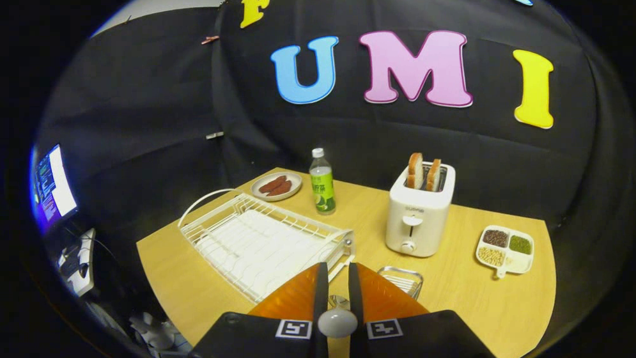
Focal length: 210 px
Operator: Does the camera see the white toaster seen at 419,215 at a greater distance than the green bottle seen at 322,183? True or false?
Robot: False.
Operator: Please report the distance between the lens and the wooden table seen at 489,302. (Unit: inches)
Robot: 8.1 in from the camera.
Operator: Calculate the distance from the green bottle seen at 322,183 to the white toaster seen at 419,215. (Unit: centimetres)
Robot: 27.2 cm or so.
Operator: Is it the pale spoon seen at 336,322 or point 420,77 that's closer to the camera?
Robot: The nearer one is the pale spoon seen at 336,322.
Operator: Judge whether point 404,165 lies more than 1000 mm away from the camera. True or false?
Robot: False.
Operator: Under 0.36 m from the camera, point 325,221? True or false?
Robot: False.
